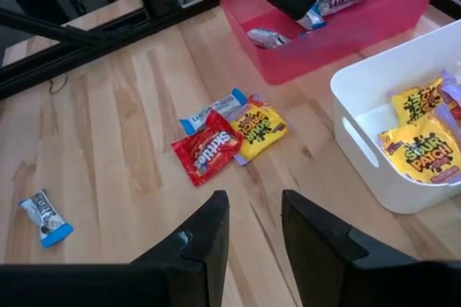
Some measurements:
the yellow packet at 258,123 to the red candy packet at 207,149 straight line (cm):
6.9
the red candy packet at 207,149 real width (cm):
7.4
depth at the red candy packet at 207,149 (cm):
34.4
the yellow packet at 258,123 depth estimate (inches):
13.7
